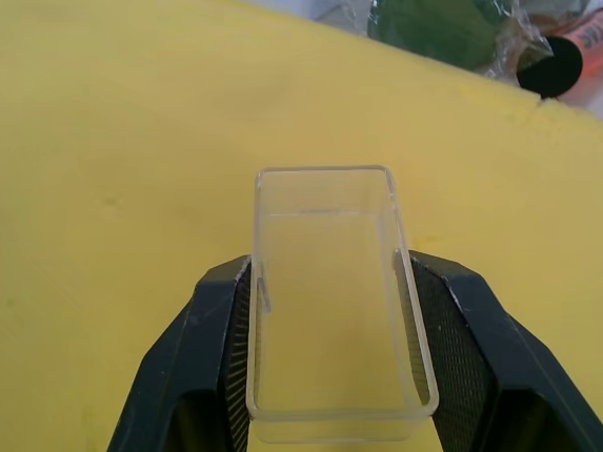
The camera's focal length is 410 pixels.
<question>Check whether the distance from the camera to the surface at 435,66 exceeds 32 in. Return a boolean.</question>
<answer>False</answer>
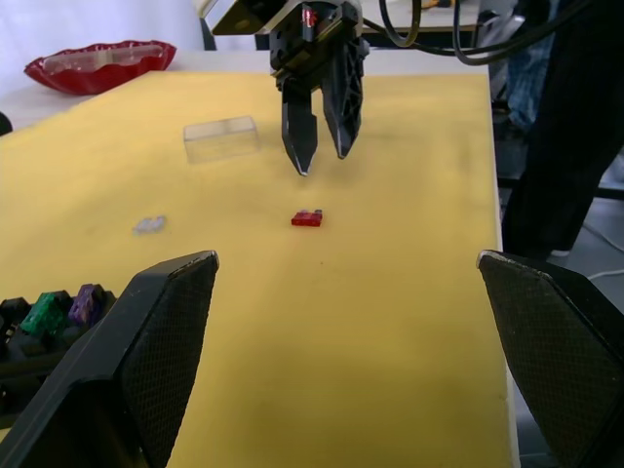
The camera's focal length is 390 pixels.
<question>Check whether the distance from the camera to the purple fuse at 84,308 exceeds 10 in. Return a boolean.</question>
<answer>False</answer>
